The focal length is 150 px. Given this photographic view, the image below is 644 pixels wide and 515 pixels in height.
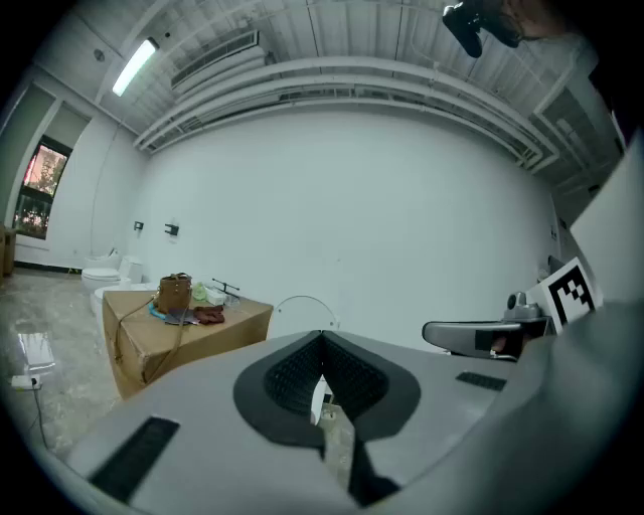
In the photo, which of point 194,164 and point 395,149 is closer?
point 395,149

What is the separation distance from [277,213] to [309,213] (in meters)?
0.247

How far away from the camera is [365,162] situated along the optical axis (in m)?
1.026

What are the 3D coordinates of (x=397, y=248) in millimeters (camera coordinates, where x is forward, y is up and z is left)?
(932, 58, -500)

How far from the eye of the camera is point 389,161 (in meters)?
0.999

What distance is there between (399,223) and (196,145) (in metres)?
2.575

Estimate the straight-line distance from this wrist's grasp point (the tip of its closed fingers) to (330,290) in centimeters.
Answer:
87.5

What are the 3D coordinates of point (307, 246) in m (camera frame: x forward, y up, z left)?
(1.020, 0.073, 0.095)

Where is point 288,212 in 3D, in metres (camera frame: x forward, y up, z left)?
(1.070, 0.329, 0.242)

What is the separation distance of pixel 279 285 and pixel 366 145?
1.284 metres

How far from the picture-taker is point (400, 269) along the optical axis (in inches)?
36.11

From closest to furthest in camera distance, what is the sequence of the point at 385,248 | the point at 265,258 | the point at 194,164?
the point at 385,248
the point at 265,258
the point at 194,164

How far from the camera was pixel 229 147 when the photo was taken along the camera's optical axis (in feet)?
4.181

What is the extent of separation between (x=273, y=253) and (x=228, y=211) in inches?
23.17

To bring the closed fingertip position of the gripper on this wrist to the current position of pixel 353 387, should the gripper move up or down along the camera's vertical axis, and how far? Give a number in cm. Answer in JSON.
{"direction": "down", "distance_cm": 2.2}

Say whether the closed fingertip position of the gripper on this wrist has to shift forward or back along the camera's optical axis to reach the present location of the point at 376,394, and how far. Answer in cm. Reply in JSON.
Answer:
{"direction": "back", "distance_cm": 5.5}

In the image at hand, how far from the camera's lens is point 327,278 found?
0.980 m

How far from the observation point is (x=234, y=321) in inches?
25.77

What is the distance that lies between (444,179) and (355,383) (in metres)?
1.443

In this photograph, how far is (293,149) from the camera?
1.140 m

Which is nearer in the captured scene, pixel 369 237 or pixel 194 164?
pixel 369 237

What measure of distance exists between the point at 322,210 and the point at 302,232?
20.9cm

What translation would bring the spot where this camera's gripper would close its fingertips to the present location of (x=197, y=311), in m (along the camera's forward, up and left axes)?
(0.478, -0.203, 0.599)

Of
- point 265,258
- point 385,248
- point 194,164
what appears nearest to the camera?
point 385,248

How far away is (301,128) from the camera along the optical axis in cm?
116.2

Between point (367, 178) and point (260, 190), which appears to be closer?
point (367, 178)

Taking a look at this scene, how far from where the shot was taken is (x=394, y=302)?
2.959 ft
